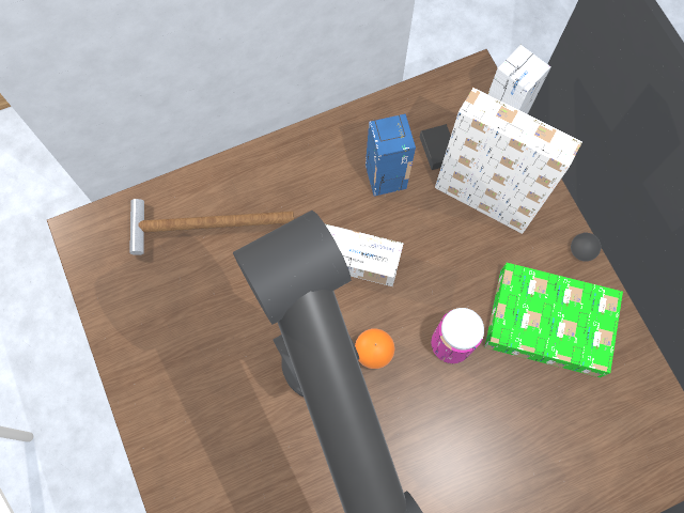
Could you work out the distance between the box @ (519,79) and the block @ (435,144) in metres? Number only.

0.22

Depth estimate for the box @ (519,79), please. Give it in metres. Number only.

1.39

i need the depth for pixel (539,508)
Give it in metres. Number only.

1.34

